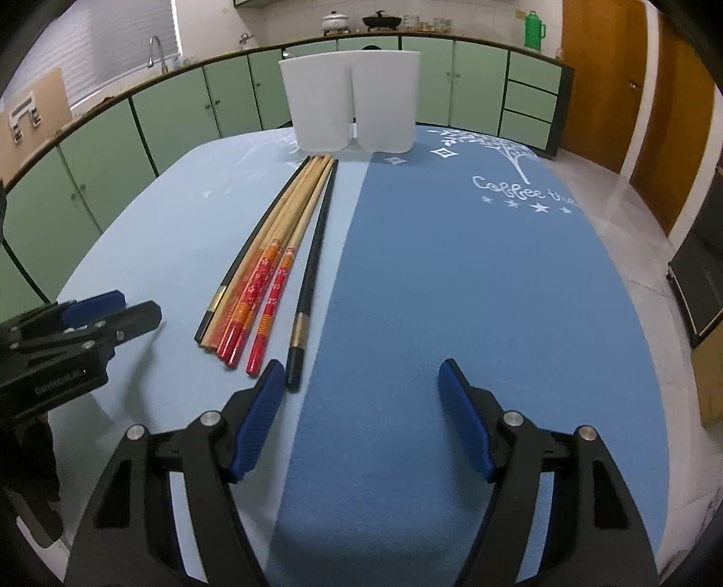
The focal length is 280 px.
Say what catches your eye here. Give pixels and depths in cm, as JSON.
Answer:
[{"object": "dark blue mat", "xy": [475, 280], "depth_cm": 16.0}]

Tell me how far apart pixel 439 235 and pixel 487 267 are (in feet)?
0.14

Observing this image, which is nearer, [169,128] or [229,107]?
[169,128]

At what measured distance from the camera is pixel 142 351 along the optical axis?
0.450 feet

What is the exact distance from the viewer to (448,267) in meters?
0.17

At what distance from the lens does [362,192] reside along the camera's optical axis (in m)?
0.23

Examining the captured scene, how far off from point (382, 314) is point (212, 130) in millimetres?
1754

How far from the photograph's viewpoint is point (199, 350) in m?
0.14

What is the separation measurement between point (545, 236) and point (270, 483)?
24.6 cm

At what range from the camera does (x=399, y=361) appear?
0.429 ft

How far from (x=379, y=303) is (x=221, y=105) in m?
1.82

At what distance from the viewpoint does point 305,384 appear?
0.12 m

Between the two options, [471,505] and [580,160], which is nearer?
[471,505]

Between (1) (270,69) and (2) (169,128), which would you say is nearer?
(2) (169,128)

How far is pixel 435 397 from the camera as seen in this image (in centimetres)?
11.8

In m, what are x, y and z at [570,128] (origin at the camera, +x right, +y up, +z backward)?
(1.834, 1.460, -1.571)

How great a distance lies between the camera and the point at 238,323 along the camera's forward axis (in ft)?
0.46

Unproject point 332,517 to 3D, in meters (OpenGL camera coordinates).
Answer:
(-0.012, -0.090, -0.085)
